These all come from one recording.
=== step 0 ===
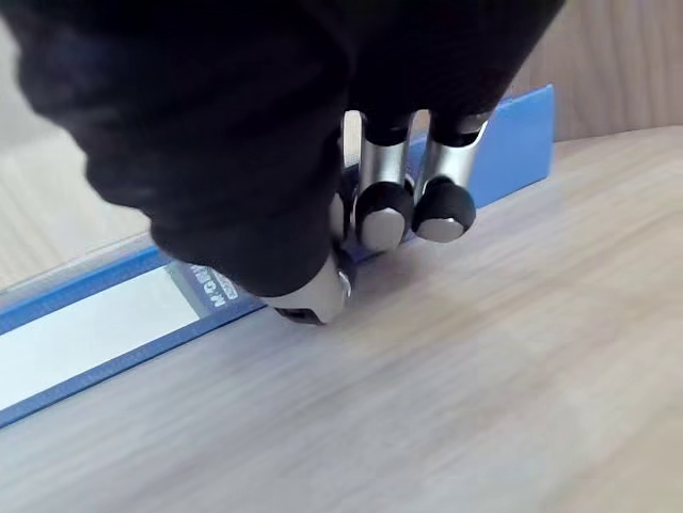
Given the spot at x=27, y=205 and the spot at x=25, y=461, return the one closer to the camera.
the spot at x=25, y=461
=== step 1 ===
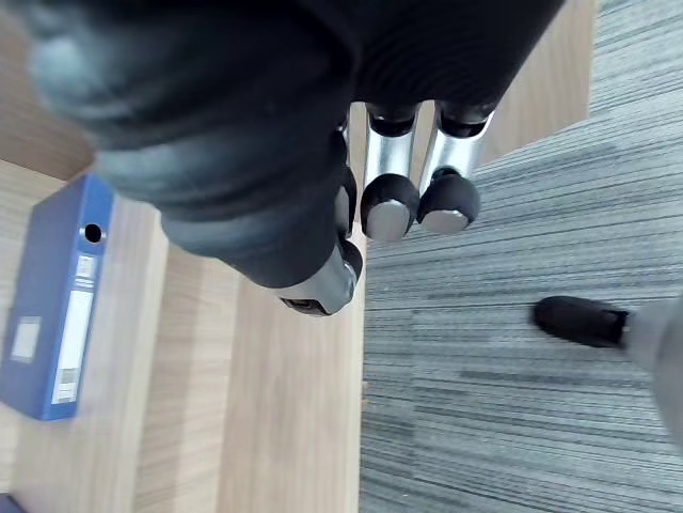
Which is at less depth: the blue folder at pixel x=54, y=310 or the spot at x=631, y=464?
the blue folder at pixel x=54, y=310
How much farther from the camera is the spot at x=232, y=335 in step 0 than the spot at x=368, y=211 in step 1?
0.023 meters
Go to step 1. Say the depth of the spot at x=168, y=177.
0.052 meters
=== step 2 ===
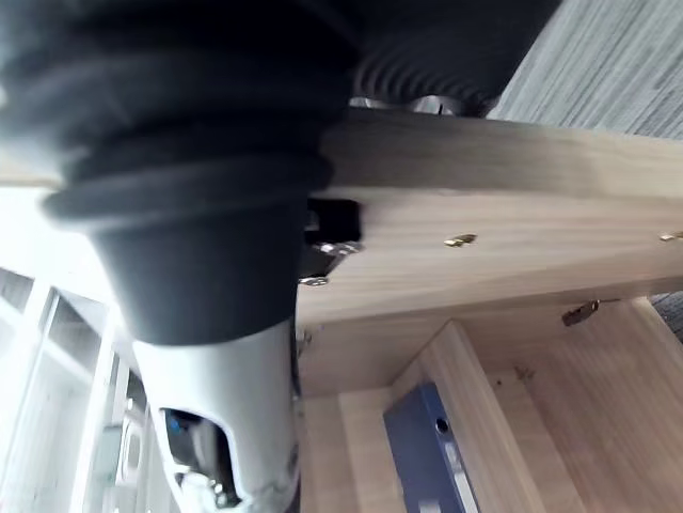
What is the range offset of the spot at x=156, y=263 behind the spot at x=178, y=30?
0.023 meters
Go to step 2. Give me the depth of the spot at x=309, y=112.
0.065 meters
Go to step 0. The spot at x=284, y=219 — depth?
0.063 meters
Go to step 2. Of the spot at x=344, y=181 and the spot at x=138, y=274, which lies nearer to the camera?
the spot at x=138, y=274
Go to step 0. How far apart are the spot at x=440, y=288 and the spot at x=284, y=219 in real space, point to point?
0.079 meters
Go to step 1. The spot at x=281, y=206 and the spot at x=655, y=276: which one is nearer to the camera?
the spot at x=281, y=206
